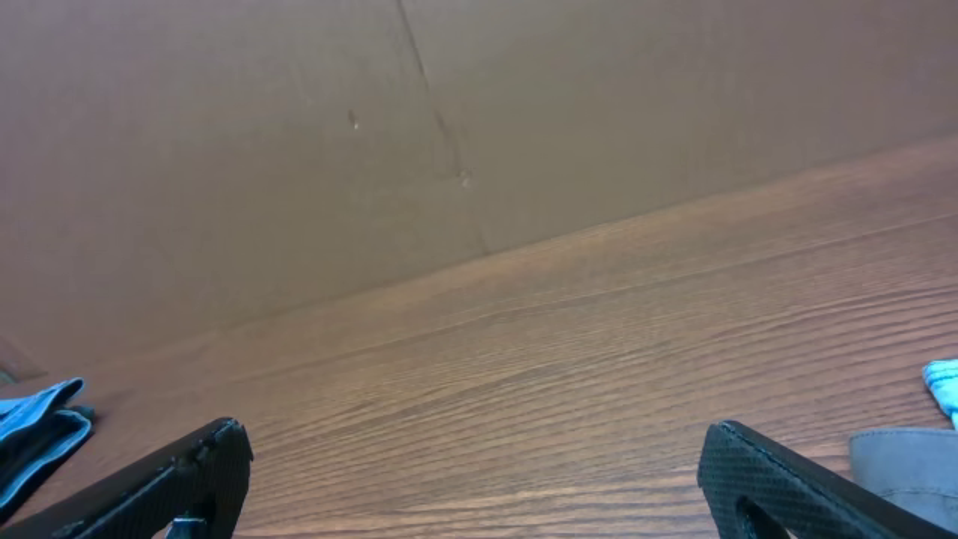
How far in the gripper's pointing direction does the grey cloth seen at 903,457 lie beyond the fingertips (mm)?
99 mm
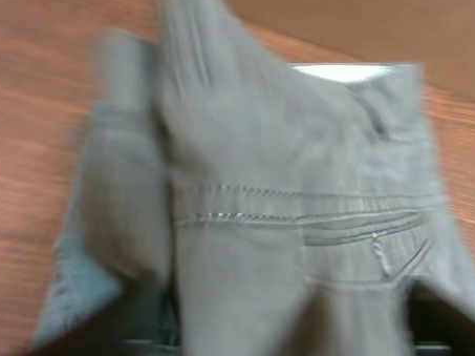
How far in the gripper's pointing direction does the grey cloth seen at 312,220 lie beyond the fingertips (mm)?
185 mm
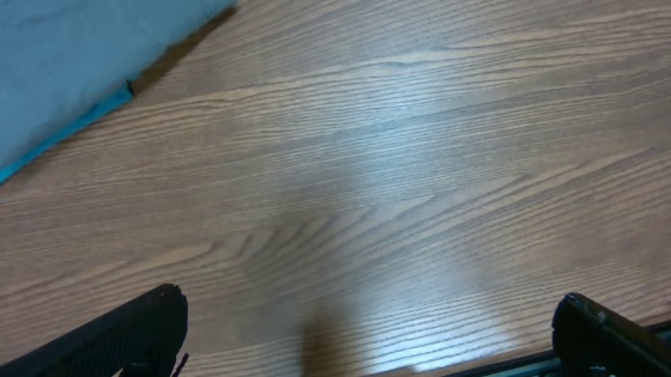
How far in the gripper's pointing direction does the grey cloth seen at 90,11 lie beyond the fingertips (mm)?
306 mm
